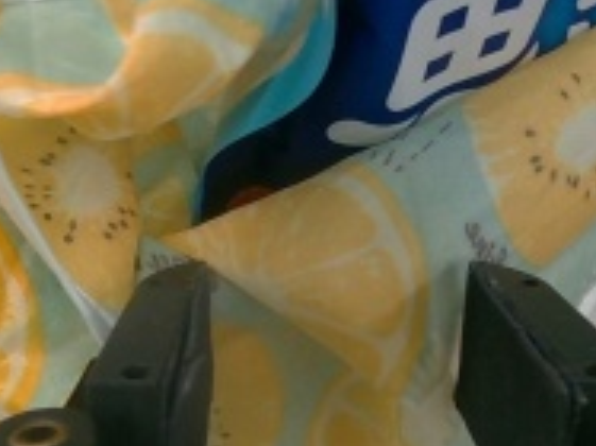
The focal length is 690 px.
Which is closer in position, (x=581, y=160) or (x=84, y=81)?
(x=84, y=81)

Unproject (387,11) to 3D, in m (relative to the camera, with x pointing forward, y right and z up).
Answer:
(0.096, 0.012, 0.028)

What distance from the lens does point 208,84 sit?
3.16 inches

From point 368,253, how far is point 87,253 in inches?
1.54

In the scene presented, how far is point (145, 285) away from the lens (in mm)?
92

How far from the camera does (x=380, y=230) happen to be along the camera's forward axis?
10.0 cm

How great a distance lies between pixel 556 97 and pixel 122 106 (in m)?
0.068

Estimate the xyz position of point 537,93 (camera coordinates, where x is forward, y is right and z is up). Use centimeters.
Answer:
(10.9, 3.6, 2.0)

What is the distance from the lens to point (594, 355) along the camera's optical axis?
0.251 feet

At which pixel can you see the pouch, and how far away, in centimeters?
(533, 1), 11.3 centimeters

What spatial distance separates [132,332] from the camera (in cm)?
8.0

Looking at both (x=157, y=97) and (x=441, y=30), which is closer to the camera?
(x=157, y=97)

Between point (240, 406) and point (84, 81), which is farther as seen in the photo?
point (240, 406)

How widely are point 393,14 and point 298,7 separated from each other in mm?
22

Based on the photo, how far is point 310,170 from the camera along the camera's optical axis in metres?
0.106

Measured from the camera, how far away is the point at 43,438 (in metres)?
0.066

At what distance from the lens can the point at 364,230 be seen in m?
0.100

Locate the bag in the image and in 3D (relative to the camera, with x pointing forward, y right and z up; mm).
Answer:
(298,256), at (98, 0, -5)

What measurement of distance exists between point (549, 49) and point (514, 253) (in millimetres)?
32
